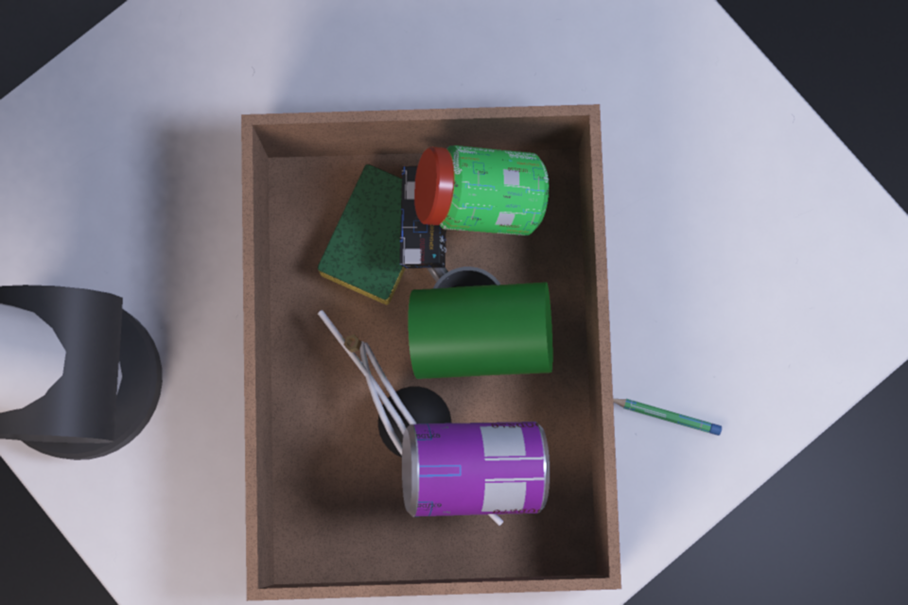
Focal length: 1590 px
Prompt: Where along the depth axis is point (207,120), counting from the camera in feet? A rough figure will do. Leave out the unit.
Response: 5

Prompt: Please tell me the depth of the pencil at pixel (669,416) as seen from the camera. (in feet) A rough figure will do. Leave out the unit.
Response: 5

Prompt: Using depth, how far is the jar at pixel (480,190) from the pencil at pixel (669,416) in feet? A rough figure will do. Leave out the unit.
Response: 1

Prompt: Please tell me the depth of point (274,473) as seen from the camera. (in feet) A rough figure will do. Leave out the unit.
Response: 5

Prompt: I'm checking: the mug at pixel (480,331) further than 3 ft from the camera? Write 1 for yes and 0 for no.
Response: 1

Prompt: distance from camera to the jar at pixel (480,190) in feet? A rough figure will do. Leave out the unit.
Response: 4

Prompt: What depth does the camera see the sponge at pixel (368,238) at in feet? A rough figure will do. Leave out the unit.
Response: 5

Prompt: What is the distance between the camera and point (543,540) in feet? A rough figure will do. Leave out the unit.
Response: 5

